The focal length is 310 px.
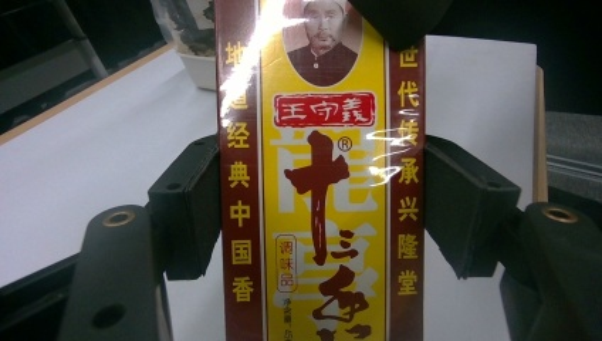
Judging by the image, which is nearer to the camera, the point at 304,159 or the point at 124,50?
the point at 304,159

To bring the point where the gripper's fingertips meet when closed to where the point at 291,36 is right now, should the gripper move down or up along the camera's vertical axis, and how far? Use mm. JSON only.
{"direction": "up", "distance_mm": 31}

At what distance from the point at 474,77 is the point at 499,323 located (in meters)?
0.28

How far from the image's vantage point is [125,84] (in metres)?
0.43

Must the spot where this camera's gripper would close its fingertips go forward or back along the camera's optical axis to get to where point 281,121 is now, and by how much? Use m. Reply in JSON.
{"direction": "back", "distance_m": 0.026}

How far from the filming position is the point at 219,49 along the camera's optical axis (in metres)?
0.08

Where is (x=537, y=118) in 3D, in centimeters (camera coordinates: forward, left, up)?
(28.8, -22.3, 4.9)

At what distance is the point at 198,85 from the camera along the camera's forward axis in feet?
1.26

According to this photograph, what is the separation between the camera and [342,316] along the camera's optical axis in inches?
3.18

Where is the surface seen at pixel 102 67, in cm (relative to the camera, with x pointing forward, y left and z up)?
(161.7, 104.8, 54.6)

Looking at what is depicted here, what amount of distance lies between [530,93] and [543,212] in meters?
0.33

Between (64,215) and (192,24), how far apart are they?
0.23 meters

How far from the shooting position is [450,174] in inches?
2.77

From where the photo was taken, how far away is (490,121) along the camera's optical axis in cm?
29.0

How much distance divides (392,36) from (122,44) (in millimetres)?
2138

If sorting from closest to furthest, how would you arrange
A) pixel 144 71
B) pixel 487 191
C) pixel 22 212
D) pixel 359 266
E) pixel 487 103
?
1. pixel 487 191
2. pixel 359 266
3. pixel 22 212
4. pixel 487 103
5. pixel 144 71

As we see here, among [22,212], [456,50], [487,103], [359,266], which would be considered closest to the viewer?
[359,266]

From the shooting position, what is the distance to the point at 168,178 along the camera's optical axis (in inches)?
2.66

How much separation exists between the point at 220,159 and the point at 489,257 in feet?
0.22

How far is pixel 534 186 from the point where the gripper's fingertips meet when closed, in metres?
0.21

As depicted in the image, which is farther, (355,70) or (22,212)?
(22,212)

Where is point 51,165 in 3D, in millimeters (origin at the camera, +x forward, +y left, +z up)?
(310, 253, 5)

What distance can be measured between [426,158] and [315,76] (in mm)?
36

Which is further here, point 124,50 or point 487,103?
point 124,50

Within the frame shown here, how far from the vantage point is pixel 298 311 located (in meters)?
0.08

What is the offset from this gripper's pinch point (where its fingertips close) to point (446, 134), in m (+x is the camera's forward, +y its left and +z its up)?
(0.174, -0.129, 0.029)

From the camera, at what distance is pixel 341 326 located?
0.08m
